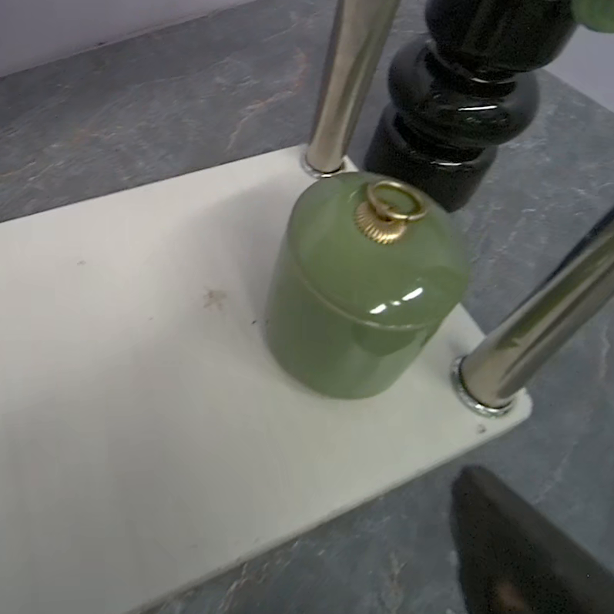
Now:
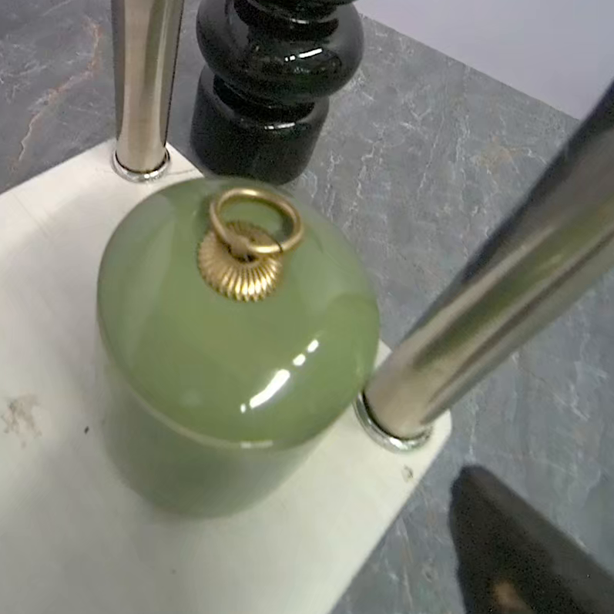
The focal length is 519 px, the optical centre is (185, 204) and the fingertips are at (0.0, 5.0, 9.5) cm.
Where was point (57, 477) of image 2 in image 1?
[231, 342]
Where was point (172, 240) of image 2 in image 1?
[340, 202]
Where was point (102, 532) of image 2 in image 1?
[253, 379]
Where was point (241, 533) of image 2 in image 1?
[342, 415]
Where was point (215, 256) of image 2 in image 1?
[365, 213]
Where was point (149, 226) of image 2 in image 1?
[325, 194]
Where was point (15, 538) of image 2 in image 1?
[201, 364]
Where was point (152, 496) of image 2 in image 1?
[288, 368]
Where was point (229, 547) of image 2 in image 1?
[332, 419]
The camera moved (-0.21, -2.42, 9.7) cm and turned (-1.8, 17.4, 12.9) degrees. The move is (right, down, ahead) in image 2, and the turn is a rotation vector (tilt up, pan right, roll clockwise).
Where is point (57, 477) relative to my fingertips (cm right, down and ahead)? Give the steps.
Match in image 1: (231, 342)
Lens distortion: small
With the camera's turn undone = (231, 342) rotated by (1.8, -17.4, -12.9) degrees = (102, 330)
Parallax in y = 330 - 477 = -147 px
Pixels from centre = 330 - 204 = 126 px
Depth = (focal length · move down - pixels from centre · move ahead) / parallax = (519 · (-2.42) - 126 · 9.7) / (-147) = (-1255.98 - 1222.2) / (-147) = -2478.18 / (-147) = 16.9 cm
Right of the camera ≈ -4.2 cm
Down from the camera ≈ 8.3 cm
From the fingertips = (right, down, depth) - fingertips = (-4.2, 8.3, 16.9) - (0.0, 5.0, 9.5) = (-4.2, 3.3, 7.4) cm
Would the fingertips close on that exact spot? no
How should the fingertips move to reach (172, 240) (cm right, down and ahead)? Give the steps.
Match in image 1: (340, 202)
Lens distortion: small
With the camera's turn undone = (340, 202) rotated by (1.8, -17.4, -12.9) degrees = (173, 170)
Parallax in y = 170 - 240 = -70 px
Pixels from centre = 170 - 204 = -34 px
Depth = (focal length · move down - pixels from centre · move ahead) / parallax = (519 · (-2.42) - (-34) · 9.7) / (-70) = (-1255.98 - (-329.8)) / (-70) = -926.18 / (-70) = 13.2 cm
Right of the camera = (x - centre x) · depth / focal length = (172 - 185) · 13.2 / 519 = -0.3 cm
Down from the camera = (y - centre y) · depth / focal length = (240 - 204) · 13.2 / 519 = 0.9 cm
From the fingertips = (right, down, depth) - fingertips = (-0.3, 0.9, 13.2) - (0.0, 5.0, 9.5) = (-0.3, -4.1, 3.7) cm
Would the fingertips close on that exact spot? no
